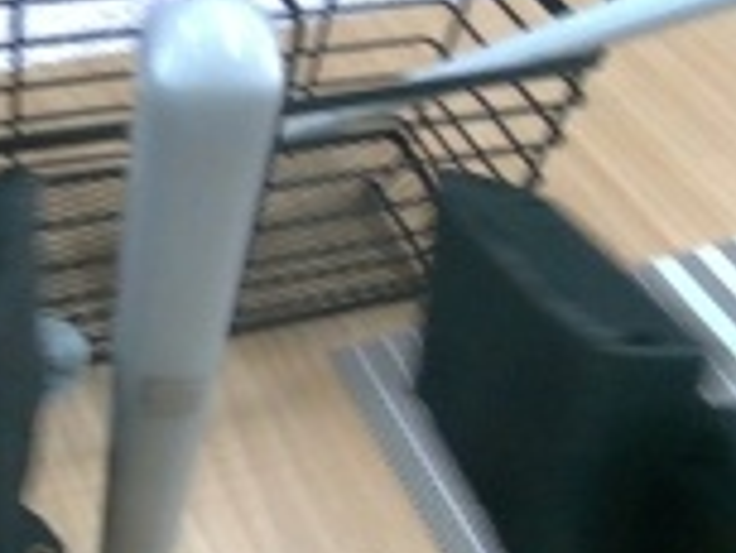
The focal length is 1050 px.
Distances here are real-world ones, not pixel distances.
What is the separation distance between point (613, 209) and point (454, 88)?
18.9cm

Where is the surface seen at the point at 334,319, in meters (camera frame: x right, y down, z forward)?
(-0.014, 0.016, 0.396)

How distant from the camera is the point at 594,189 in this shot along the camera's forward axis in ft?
1.576

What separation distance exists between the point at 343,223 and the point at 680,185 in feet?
0.528

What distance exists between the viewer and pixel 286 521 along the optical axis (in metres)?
0.338

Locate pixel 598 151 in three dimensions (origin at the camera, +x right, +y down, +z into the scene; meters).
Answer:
(0.101, -0.058, 0.501)

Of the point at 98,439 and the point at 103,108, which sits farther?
the point at 103,108

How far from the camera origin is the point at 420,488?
1.176ft

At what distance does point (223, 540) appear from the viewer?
328 mm

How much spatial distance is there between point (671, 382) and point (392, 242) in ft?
1.146

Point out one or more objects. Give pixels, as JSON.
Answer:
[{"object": "white chopstick", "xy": [175, 319]}]

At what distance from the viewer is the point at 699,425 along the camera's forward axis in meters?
0.079

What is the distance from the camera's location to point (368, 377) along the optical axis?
1.257ft

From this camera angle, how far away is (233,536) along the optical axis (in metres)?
0.330

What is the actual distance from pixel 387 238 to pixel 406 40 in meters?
0.138

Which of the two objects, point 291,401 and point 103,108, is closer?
point 291,401

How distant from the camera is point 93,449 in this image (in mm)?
336
